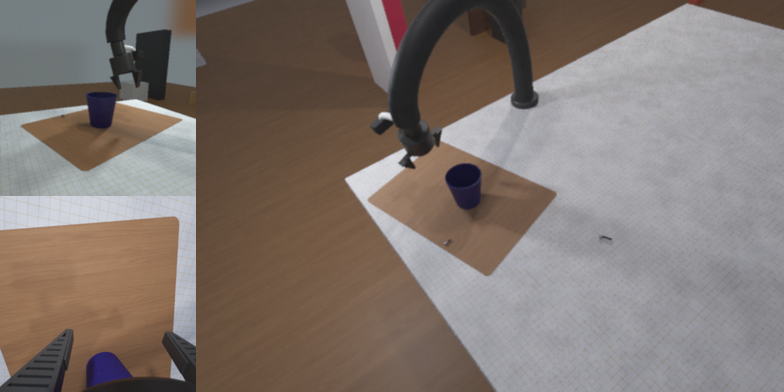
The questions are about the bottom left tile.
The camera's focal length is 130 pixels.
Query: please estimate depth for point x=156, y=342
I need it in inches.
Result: roughly 9.6 in
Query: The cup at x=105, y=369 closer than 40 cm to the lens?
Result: yes
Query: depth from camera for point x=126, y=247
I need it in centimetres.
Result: roughly 18.5 cm
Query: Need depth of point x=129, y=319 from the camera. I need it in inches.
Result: roughly 8.5 in
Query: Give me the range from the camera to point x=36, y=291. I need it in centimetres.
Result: roughly 16.9 cm
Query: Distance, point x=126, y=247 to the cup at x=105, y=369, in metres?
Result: roughly 0.175 m
